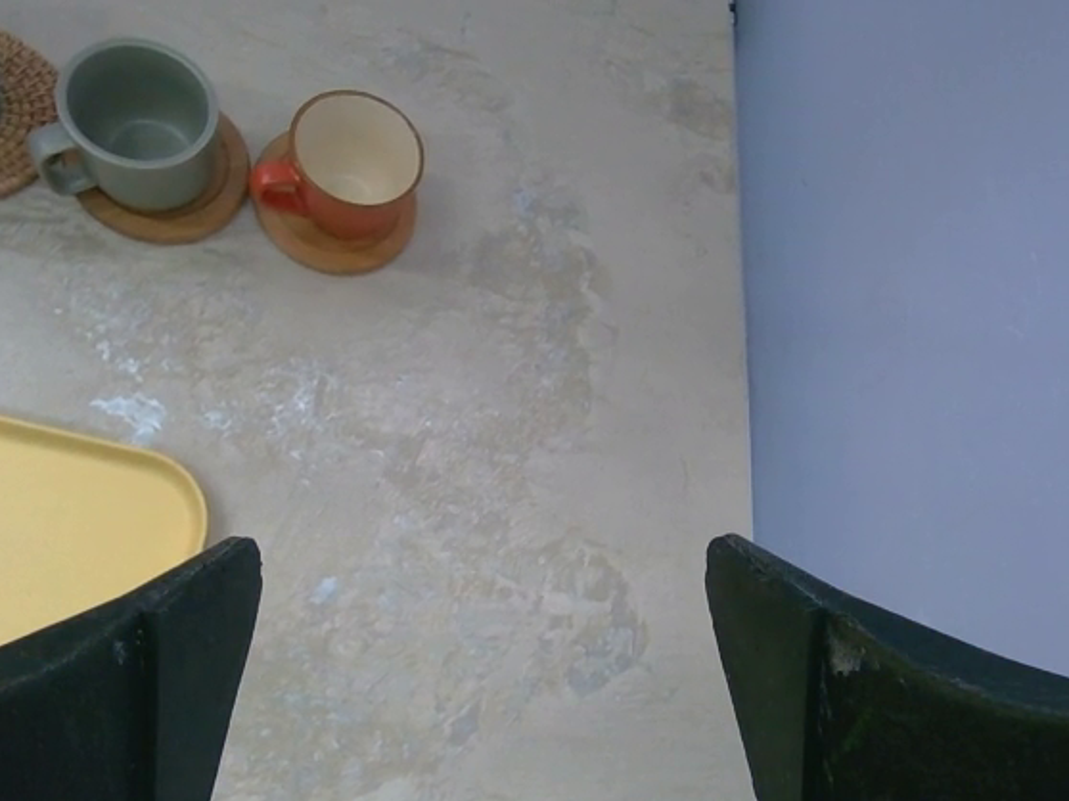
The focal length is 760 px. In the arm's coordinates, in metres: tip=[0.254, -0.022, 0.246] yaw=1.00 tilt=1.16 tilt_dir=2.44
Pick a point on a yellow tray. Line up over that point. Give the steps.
Yellow tray: pixel (4, 526)
Spot straight below the gripper: (348, 618)
Error right in the picture ≈ -0.155 m
Error up in the picture ≈ 0.038 m
Picture right, in the arm's axes = (cos(yaw), sin(yaw)) = (cos(1.00), sin(1.00)) = (0.540, 0.841)
Picture up, in the arm's axes = (-sin(yaw), cos(yaw)) = (-0.841, 0.540)
Move = error right × picture right + error up × picture up = -0.155 × (0.540, 0.841) + 0.038 × (-0.841, 0.540) = (-0.116, -0.110) m
Target = tip + move = (0.254, -0.022) + (-0.116, -0.110) = (0.138, -0.132) m
Distance to move = √((-0.116)² + (-0.110)²) = 0.160 m
Lined up before moving (within 0.02 m)? 0.160 ≥ 0.02, so no
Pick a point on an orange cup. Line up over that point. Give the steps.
Orange cup: pixel (349, 171)
Spot straight below the gripper: (348, 618)
Error right in the picture ≈ -0.014 m
Error up in the picture ≈ 0.223 m
Picture right, in the arm's axes = (cos(yaw), sin(yaw)) = (cos(1.00), sin(1.00)) = (0.540, 0.841)
Picture up, in the arm's axes = (-sin(yaw), cos(yaw)) = (-0.841, 0.540)
Move = error right × picture right + error up × picture up = -0.014 × (0.540, 0.841) + 0.223 × (-0.841, 0.540) = (-0.195, 0.109) m
Target = tip + move = (0.254, -0.022) + (-0.195, 0.109) = (0.059, 0.087) m
Distance to move = √((-0.195)² + 0.109²) = 0.223 m
Lined up before moving (within 0.02 m)? 0.223 ≥ 0.02, so no
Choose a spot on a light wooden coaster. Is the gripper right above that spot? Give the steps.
Light wooden coaster: pixel (188, 225)
Spot straight below the gripper: (348, 618)
Error right in the picture ≈ -0.091 m
Error up in the picture ≈ 0.195 m
Picture right, in the arm's axes = (cos(yaw), sin(yaw)) = (cos(1.00), sin(1.00)) = (0.540, 0.841)
Picture up, in the arm's axes = (-sin(yaw), cos(yaw)) = (-0.841, 0.540)
Move = error right × picture right + error up × picture up = -0.091 × (0.540, 0.841) + 0.195 × (-0.841, 0.540) = (-0.213, 0.029) m
Target = tip + move = (0.254, -0.022) + (-0.213, 0.029) = (0.041, 0.007) m
Distance to move = √((-0.213)² + 0.029²) = 0.215 m
Lined up (within 0.02 m)? 0.215 ≥ 0.02, so no
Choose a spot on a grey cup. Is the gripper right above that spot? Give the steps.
Grey cup: pixel (136, 129)
Spot straight below the gripper: (348, 618)
Error right in the picture ≈ -0.119 m
Error up in the picture ≈ 0.239 m
Picture right, in the arm's axes = (cos(yaw), sin(yaw)) = (cos(1.00), sin(1.00)) = (0.540, 0.841)
Picture up, in the arm's axes = (-sin(yaw), cos(yaw)) = (-0.841, 0.540)
Move = error right × picture right + error up × picture up = -0.119 × (0.540, 0.841) + 0.239 × (-0.841, 0.540) = (-0.265, 0.029) m
Target = tip + move = (0.254, -0.022) + (-0.265, 0.029) = (-0.011, 0.007) m
Distance to move = √((-0.265)² + 0.029²) = 0.267 m
Lined up (within 0.02 m)? 0.267 ≥ 0.02, so no
